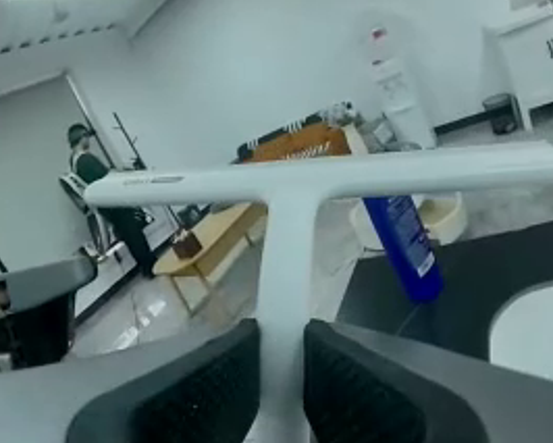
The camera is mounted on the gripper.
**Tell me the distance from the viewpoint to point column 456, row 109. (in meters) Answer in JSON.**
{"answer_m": 2.47}

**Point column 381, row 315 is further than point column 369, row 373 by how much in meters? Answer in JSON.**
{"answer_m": 0.30}

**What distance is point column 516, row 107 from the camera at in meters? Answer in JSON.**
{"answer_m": 1.99}

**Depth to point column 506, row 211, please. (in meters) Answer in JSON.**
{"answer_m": 1.44}

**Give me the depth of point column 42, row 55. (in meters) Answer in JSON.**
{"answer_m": 2.83}

